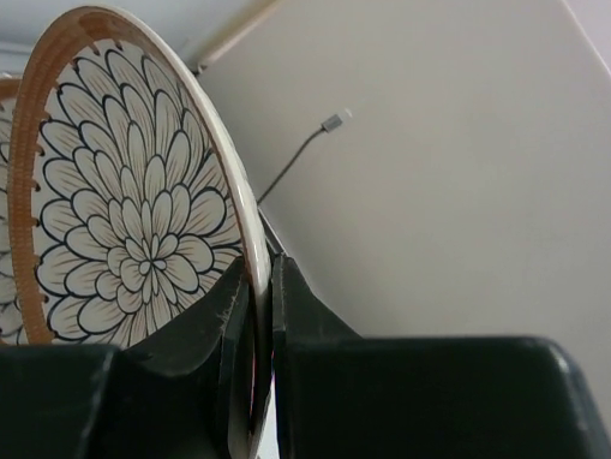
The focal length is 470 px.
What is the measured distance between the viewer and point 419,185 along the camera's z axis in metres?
0.822

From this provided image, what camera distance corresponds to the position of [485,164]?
2.551ft

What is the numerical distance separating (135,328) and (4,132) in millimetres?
179

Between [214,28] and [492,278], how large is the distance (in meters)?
0.656

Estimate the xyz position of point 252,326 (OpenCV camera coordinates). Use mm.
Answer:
(-13, 24, 118)

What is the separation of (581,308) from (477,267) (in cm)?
17.1

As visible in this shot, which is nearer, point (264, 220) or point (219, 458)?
point (219, 458)

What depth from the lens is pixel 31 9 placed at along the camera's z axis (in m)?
0.507

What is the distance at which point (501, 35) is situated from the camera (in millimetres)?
724

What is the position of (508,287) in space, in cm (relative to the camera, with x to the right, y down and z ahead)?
(34.3, 9.8, 81.4)

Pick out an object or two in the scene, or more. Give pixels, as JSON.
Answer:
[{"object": "flowered plate", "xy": [138, 222]}]

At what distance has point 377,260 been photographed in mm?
879

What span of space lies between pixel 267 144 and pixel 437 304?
1.416 ft

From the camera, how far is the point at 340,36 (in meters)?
0.803

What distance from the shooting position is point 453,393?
3.3 centimetres

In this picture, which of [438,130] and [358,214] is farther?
[358,214]

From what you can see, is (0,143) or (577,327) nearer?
(0,143)

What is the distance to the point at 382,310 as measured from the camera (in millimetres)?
899
